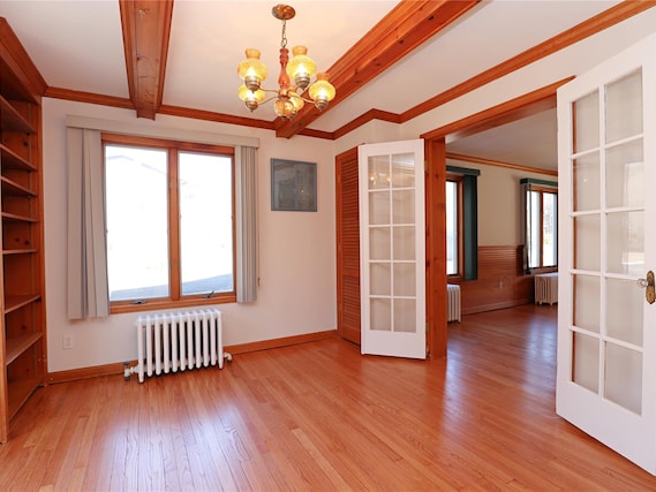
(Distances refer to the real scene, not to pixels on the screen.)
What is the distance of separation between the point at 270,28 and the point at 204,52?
1.86ft

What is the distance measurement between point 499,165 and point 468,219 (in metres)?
1.16

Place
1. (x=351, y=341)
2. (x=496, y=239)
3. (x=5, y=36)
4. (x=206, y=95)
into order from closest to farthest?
(x=5, y=36), (x=206, y=95), (x=351, y=341), (x=496, y=239)

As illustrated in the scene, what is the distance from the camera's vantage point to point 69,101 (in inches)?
115

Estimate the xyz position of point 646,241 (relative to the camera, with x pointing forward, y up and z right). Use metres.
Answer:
(1.62, 0.02, 1.56)

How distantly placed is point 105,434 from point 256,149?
2.73 metres

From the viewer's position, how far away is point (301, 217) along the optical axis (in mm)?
3901

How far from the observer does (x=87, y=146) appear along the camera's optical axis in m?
2.85

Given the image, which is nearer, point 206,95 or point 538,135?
point 206,95

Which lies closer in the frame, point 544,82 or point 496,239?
point 544,82

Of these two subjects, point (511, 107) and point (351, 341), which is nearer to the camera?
point (511, 107)

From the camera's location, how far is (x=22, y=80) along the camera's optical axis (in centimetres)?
238

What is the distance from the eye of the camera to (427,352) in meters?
3.29

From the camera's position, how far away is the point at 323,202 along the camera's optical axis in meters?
4.02

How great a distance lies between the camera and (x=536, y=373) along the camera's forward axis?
2902 millimetres

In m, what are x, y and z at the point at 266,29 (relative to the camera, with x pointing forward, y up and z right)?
(2.09, 1.35, -0.38)

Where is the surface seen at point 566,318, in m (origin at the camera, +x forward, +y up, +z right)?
(2.07, -0.45, 1.49)

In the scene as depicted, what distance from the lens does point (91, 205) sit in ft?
9.42

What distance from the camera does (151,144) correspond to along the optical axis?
319 cm

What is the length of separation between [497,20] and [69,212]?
3465 mm

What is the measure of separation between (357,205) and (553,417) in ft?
7.96

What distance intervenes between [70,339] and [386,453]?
2.78m

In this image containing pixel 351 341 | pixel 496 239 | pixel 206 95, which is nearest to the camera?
pixel 206 95
